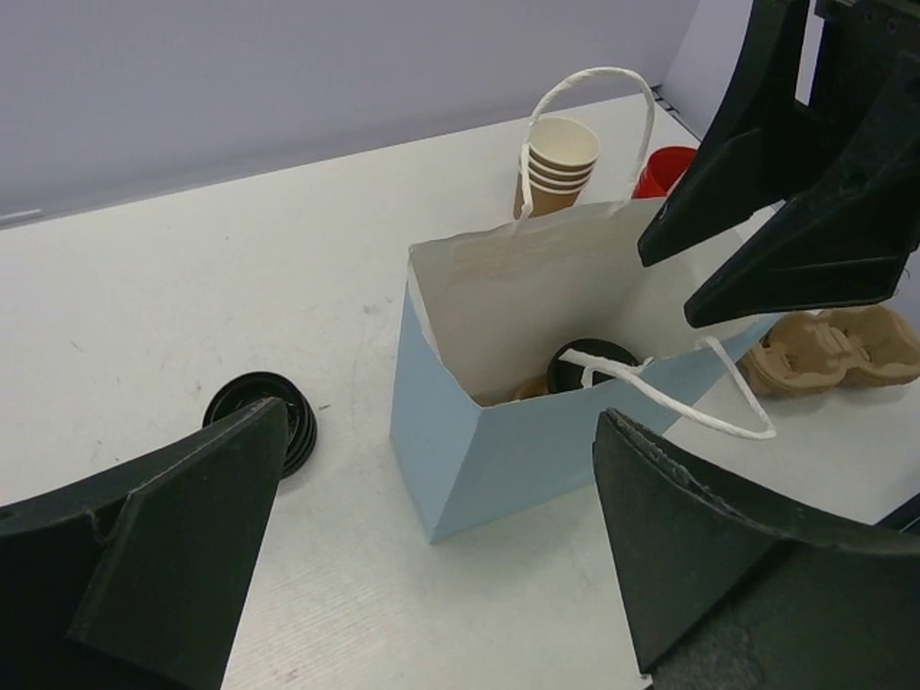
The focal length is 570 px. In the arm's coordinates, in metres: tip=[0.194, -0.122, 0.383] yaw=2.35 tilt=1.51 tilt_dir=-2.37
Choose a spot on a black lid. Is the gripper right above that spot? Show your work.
Black lid: at (253, 387)
Going straight down, the gripper lands at: (391, 639)
Offset right in the picture: about -0.136 m
Offset up in the picture: about 0.187 m
Picture right, in the arm's axes = (cos(yaw), sin(yaw)) = (cos(2.35), sin(2.35)) = (-0.703, 0.711)
Picture up, in the arm's axes = (-sin(yaw), cos(yaw)) = (-0.711, -0.703)
Move = offset right * picture right + offset up * picture up = -0.136 * (-0.703, 0.711) + 0.187 * (-0.711, -0.703) = (-0.037, -0.228) m
Target = tip + move = (0.194, -0.122) + (-0.037, -0.228) = (0.157, -0.350) m
Distance to move = sqrt((-0.037)^2 + (-0.228)^2) = 0.231 m
Lined up (within 0.02 m)? 0.231 >= 0.02, so no
